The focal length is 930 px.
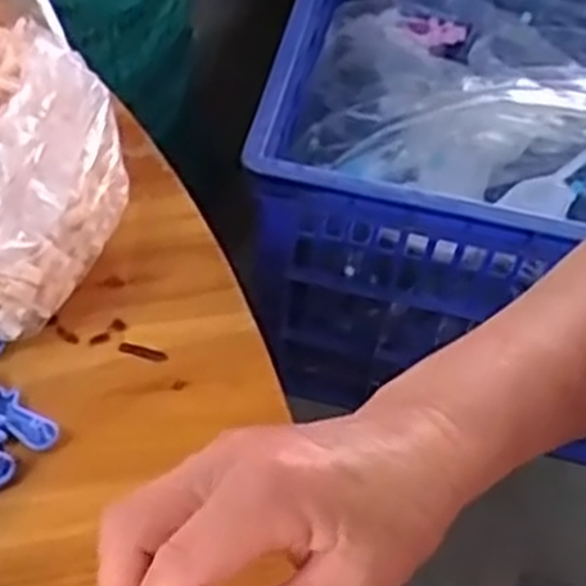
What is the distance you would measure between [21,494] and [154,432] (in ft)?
0.198

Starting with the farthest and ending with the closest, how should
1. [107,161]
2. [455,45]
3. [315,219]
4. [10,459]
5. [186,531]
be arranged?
[455,45] → [315,219] → [107,161] → [10,459] → [186,531]

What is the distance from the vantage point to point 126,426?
387 mm

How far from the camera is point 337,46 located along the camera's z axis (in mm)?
1194

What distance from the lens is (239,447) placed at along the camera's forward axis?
0.927ft

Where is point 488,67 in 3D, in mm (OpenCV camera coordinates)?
(225, -261, 1161)

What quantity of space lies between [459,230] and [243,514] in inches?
28.04

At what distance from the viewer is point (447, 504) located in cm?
29.7

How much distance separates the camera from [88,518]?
14.10 inches

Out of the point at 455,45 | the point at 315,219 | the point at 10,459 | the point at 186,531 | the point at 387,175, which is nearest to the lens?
the point at 186,531

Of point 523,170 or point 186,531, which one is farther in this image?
point 523,170

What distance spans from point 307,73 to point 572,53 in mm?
308

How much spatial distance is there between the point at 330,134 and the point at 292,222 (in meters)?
0.154

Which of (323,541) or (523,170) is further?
(523,170)

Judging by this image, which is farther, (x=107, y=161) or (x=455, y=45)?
(x=455, y=45)

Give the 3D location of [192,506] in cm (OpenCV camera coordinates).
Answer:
(-3.0, 6.4, 27.3)

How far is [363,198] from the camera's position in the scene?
0.944 m

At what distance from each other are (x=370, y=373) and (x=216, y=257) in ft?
2.654

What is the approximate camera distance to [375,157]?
1.097m

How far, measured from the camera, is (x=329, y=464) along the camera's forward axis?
10.83 inches

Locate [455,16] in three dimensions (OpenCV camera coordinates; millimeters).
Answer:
(204, -352, 1274)

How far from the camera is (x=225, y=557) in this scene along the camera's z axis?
0.258m

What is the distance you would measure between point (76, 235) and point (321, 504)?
0.198 m
